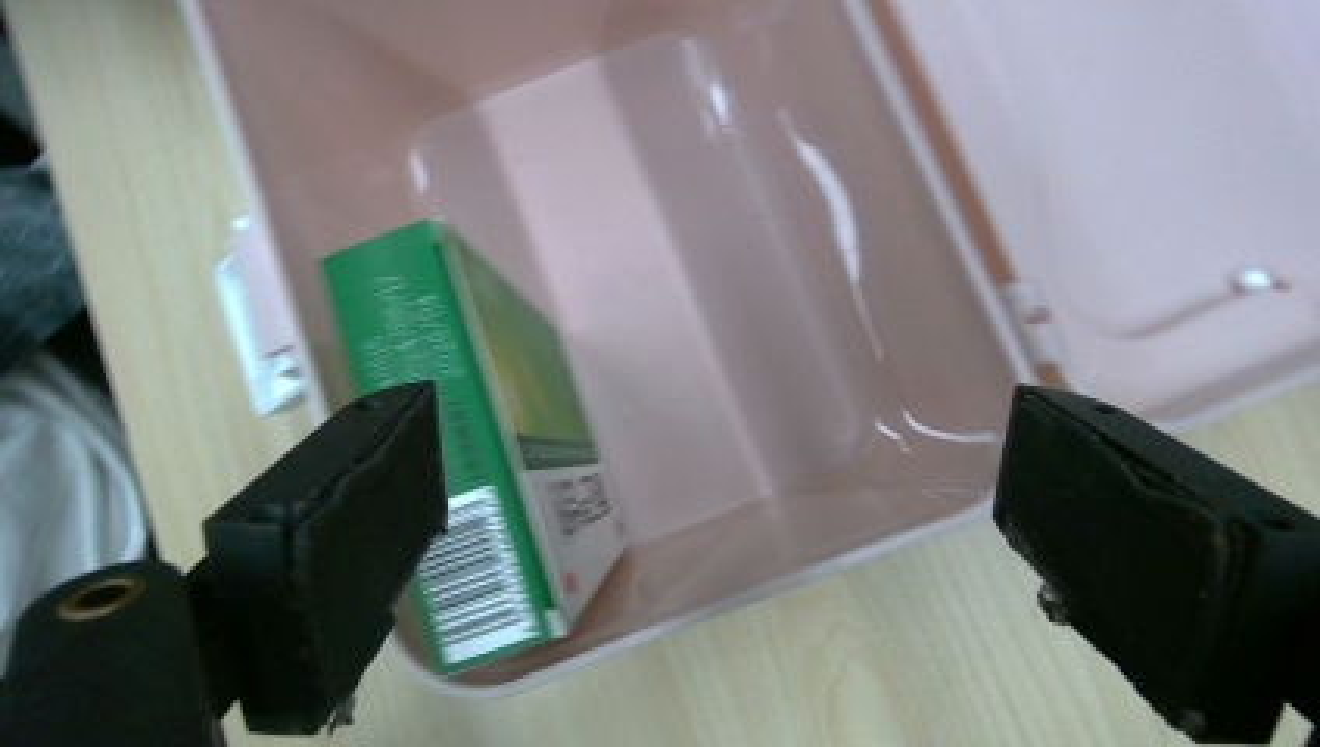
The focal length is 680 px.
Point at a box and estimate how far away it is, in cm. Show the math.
Pixel: (443, 325)
Edges: (408, 229), (545, 639)
Apparent span = sqrt((545 - 408)^2 + (639 - 229)^2) = 432 px
Real span ≈ 8.9 cm
Depth = focal length * real span / apparent span = 680 * 8.9 / 432 = 14.0 cm
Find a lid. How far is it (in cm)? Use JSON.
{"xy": [1125, 126], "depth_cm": 19.3}
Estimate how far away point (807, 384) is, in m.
0.278
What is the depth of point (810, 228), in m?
0.282
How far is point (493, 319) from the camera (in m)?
0.161
